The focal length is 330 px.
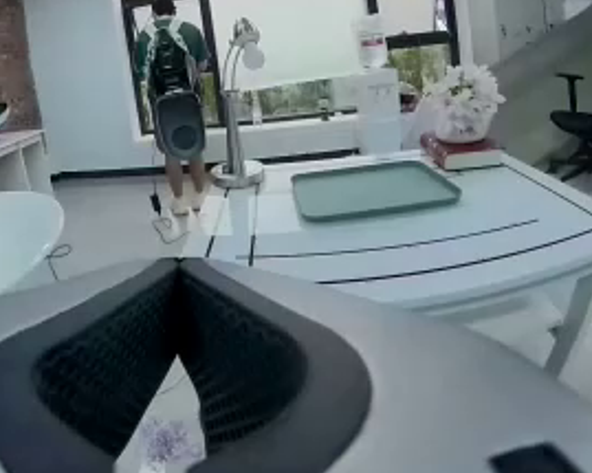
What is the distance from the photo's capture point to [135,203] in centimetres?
265.9

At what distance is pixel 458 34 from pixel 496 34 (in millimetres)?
640

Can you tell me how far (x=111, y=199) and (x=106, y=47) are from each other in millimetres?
1593

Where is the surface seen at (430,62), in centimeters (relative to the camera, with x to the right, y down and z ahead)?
(155.3, -172.1, 331.3)

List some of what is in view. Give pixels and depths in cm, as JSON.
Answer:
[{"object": "plate", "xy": [375, 190], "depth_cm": 78.0}]

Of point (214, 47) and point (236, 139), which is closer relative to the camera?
point (236, 139)

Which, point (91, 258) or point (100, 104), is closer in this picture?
point (91, 258)

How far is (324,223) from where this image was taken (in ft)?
2.184

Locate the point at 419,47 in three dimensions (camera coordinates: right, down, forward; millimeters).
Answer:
(1430, -1862, 3215)

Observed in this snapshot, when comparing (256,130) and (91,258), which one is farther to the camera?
(256,130)

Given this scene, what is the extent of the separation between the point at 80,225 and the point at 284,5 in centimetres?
285.2

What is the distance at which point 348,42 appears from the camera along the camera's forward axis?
3.074 meters

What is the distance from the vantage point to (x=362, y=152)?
10.587 ft

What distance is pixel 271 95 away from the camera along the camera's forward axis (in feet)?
10.671

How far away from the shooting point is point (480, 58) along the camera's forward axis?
9.543 ft

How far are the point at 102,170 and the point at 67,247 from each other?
1.533 m

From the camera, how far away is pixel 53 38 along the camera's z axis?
94.23 inches

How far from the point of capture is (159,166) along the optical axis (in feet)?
10.626
